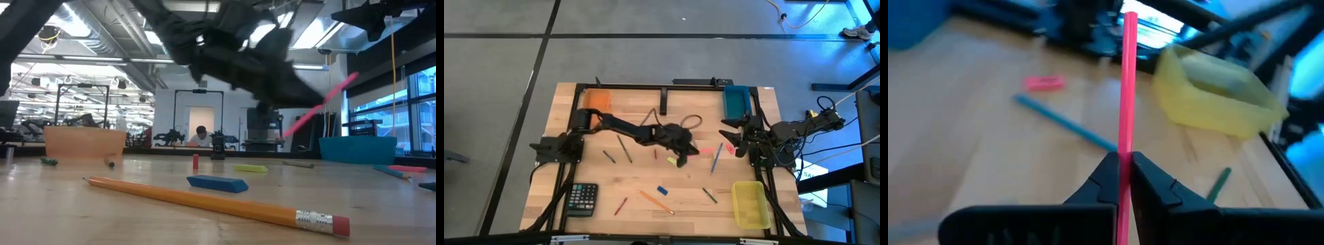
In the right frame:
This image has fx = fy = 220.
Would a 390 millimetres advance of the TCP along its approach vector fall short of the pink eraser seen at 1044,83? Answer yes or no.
No

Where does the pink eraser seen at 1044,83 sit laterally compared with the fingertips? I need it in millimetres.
Maybe 92 millimetres to the left.

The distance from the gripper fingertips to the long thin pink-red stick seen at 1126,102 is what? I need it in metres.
Approximately 0.031 metres.

